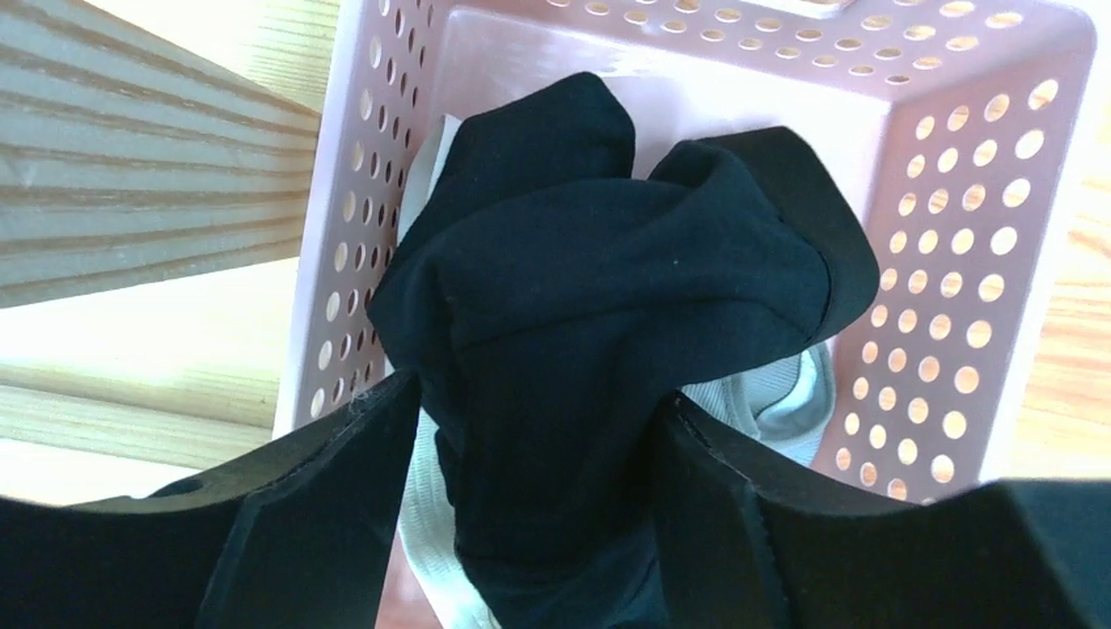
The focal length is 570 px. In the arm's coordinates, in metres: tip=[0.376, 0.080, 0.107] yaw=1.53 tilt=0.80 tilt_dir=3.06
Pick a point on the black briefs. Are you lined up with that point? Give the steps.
Black briefs: pixel (616, 302)
Going straight down, the gripper lands at: (528, 385)
Error right in the picture ~ 0.019 m
Error up in the picture ~ 0.024 m
Picture right, in the arm's axes = (cos(yaw), sin(yaw)) = (cos(1.53), sin(1.53)) = (0.041, 0.999)
Picture up, in the arm's axes = (-sin(yaw), cos(yaw)) = (-0.999, 0.041)
Move = error right * picture right + error up * picture up = 0.019 * (0.041, 0.999) + 0.024 * (-0.999, 0.041) = (-0.023, 0.020) m
New position = tip + move = (0.376, 0.080) + (-0.023, 0.020) = (0.353, 0.100) m
Distance to move = sqrt((-0.023)**2 + 0.020**2) = 0.030 m
Lined up (within 0.02 m)? 0.030 >= 0.02, so no
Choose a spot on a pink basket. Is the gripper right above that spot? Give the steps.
Pink basket: pixel (972, 197)
Going straight down, the gripper lands at: (528, 385)
Error right in the picture ~ 0.150 m
Error up in the picture ~ 0.056 m
Picture right, in the arm's axes = (cos(yaw), sin(yaw)) = (cos(1.53), sin(1.53)) = (0.041, 0.999)
Picture up, in the arm's axes = (-sin(yaw), cos(yaw)) = (-0.999, 0.041)
Move = error right * picture right + error up * picture up = 0.150 * (0.041, 0.999) + 0.056 * (-0.999, 0.041) = (-0.050, 0.152) m
New position = tip + move = (0.376, 0.080) + (-0.050, 0.152) = (0.326, 0.232) m
Distance to move = sqrt((-0.050)**2 + 0.152**2) = 0.160 m
Lined up (within 0.02 m)? 0.160 >= 0.02, so no
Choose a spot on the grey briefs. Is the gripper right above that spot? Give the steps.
Grey briefs: pixel (789, 395)
Going straight down, the gripper lands at: (528, 385)
Error right in the picture ~ 0.109 m
Error up in the picture ~ -0.020 m
Picture right, in the arm's axes = (cos(yaw), sin(yaw)) = (cos(1.53), sin(1.53)) = (0.041, 0.999)
Picture up, in the arm's axes = (-sin(yaw), cos(yaw)) = (-0.999, 0.041)
Move = error right * picture right + error up * picture up = 0.109 * (0.041, 0.999) + (-0.020) * (-0.999, 0.041) = (0.024, 0.108) m
New position = tip + move = (0.376, 0.080) + (0.024, 0.108) = (0.400, 0.188) m
Distance to move = sqrt(0.024**2 + 0.108**2) = 0.111 m
Lined up (within 0.02 m)? 0.111 >= 0.02, so no
